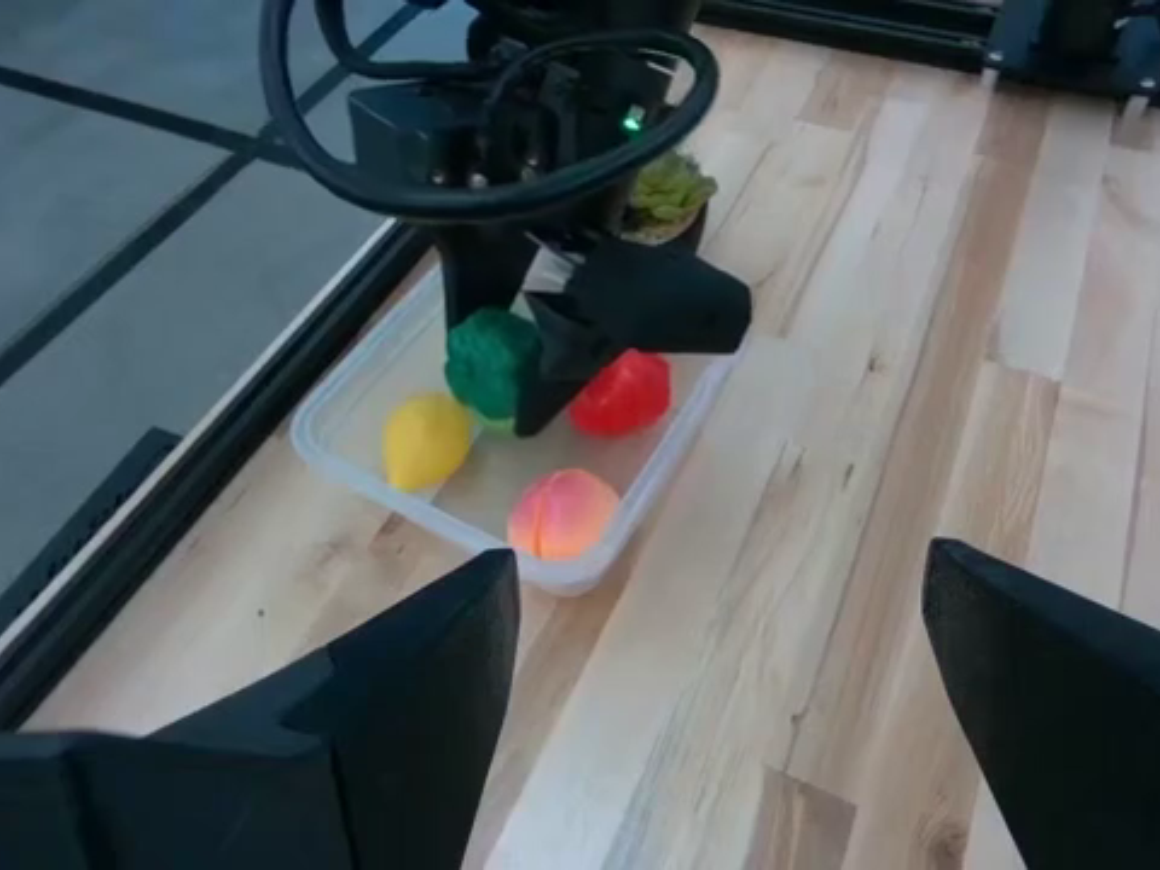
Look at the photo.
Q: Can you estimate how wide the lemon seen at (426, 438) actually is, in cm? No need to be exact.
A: The lemon seen at (426, 438): about 4 centimetres.
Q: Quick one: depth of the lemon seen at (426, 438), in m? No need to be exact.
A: About 0.39 metres from the camera.
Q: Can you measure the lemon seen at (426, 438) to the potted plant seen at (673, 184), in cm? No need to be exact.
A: Just about 19 centimetres.
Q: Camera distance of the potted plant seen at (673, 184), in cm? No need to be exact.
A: Looks like 44 centimetres.
